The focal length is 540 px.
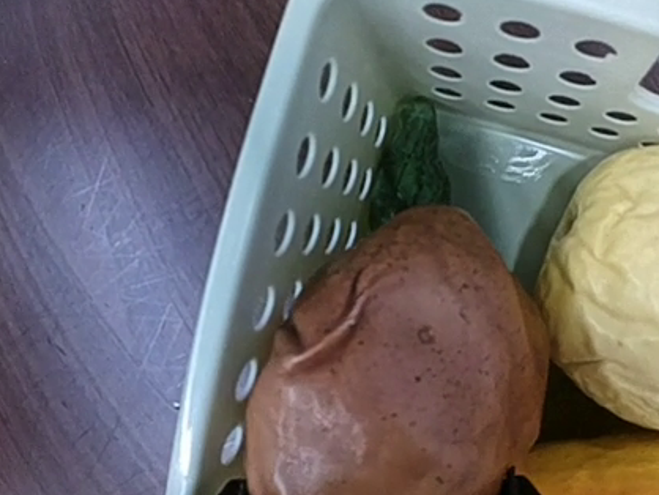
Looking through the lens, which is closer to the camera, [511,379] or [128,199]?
[511,379]

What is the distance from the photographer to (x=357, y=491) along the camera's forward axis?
7.4cm

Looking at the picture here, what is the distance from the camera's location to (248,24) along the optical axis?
0.565 ft

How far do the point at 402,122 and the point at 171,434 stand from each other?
0.14m

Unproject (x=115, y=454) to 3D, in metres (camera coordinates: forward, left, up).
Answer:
(0.190, 0.085, -0.082)

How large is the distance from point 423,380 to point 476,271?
0.073ft

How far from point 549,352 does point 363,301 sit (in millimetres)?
48

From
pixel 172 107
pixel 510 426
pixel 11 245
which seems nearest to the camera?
pixel 510 426

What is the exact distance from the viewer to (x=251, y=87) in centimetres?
17.2

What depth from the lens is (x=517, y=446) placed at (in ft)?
0.28

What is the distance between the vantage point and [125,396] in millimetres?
187

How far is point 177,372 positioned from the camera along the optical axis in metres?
0.18

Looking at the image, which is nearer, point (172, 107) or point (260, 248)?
point (260, 248)

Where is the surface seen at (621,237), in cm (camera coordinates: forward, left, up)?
(9.2, -5.6, 0.2)

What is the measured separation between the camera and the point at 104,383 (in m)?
0.19

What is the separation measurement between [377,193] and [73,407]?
15.0 cm

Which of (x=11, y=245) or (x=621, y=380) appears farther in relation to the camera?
(x=11, y=245)

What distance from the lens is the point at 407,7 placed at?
8.9cm

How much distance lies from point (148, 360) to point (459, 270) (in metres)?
0.14

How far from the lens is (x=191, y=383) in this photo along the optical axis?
3.48 inches

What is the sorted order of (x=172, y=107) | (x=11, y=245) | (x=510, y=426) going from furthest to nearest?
(x=11, y=245) > (x=172, y=107) > (x=510, y=426)

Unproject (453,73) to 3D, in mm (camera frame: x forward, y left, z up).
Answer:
(117, -28, 40)
